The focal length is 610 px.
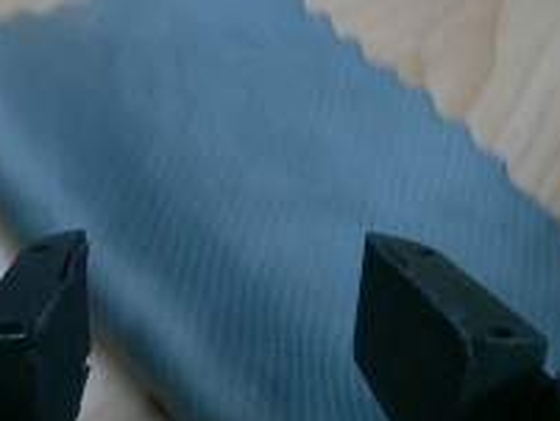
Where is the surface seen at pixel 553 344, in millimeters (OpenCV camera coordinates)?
(62, 31, 152)

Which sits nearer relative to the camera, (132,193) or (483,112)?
(132,193)

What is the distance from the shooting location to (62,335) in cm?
7.7

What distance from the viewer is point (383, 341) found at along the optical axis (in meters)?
0.093

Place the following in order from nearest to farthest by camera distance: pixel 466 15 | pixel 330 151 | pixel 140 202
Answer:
pixel 140 202 < pixel 330 151 < pixel 466 15

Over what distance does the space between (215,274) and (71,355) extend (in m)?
0.061

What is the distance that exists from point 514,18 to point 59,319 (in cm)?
20.5

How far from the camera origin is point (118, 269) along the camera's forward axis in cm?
12.5

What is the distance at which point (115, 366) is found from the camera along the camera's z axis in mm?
129

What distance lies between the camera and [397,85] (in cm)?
19.6

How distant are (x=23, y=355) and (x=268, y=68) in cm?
13.5

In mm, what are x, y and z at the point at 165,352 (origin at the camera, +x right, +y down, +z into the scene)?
(-25, 30, 126)

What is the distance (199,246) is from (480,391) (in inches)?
3.26

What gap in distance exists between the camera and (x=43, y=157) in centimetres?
14.2

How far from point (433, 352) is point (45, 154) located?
104 millimetres

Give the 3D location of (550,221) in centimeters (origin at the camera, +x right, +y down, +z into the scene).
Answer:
(7.2, 0.4, 18.2)

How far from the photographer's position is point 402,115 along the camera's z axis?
18.9 centimetres

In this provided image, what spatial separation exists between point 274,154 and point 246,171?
10 millimetres

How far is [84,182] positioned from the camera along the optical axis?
0.470 feet

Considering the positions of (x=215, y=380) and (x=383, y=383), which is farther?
(x=215, y=380)

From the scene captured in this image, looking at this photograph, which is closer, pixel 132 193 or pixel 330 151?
pixel 132 193

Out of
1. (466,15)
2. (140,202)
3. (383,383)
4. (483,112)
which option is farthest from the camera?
(466,15)

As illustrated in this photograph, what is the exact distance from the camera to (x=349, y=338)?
132 mm
